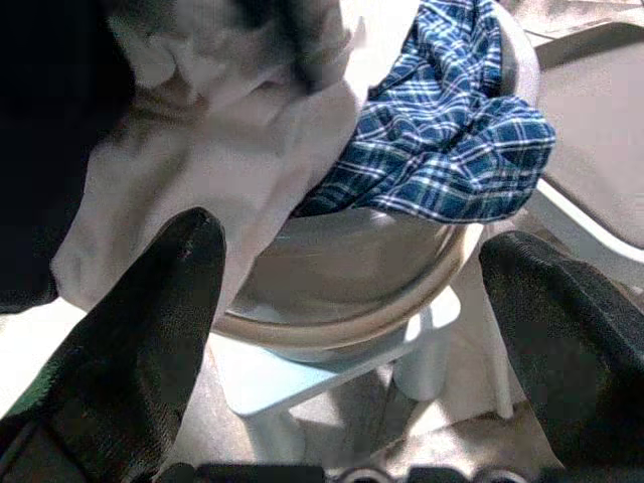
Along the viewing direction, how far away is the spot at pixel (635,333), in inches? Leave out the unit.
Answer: 2.4
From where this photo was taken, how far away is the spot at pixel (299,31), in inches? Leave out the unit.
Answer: 6.4
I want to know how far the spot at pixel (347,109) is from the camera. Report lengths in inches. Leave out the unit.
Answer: 8.0
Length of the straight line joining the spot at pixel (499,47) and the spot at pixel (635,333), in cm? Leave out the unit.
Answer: 25.9
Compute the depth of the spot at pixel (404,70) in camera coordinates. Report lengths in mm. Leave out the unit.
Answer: 249
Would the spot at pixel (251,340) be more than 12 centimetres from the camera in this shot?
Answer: yes
